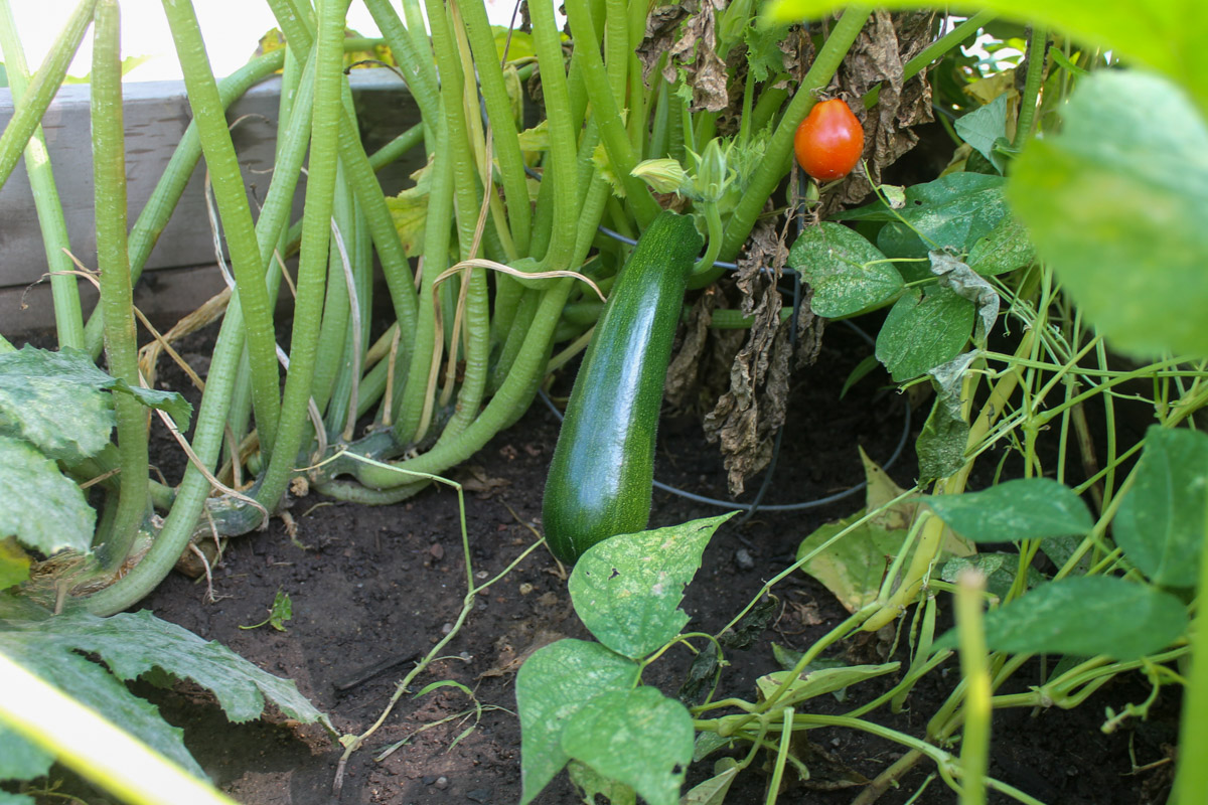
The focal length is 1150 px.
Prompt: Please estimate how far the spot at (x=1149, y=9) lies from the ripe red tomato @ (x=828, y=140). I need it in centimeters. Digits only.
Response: 39

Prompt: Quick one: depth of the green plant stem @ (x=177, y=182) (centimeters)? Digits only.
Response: 87

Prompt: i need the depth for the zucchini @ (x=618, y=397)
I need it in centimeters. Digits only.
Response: 77

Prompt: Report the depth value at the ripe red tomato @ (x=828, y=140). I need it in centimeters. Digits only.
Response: 74

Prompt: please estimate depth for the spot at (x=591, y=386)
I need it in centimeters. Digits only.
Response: 78

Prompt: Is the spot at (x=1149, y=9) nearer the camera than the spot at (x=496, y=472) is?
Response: yes

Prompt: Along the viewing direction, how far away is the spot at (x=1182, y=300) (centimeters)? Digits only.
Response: 37

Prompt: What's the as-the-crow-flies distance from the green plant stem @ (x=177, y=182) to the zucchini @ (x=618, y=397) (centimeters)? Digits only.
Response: 38

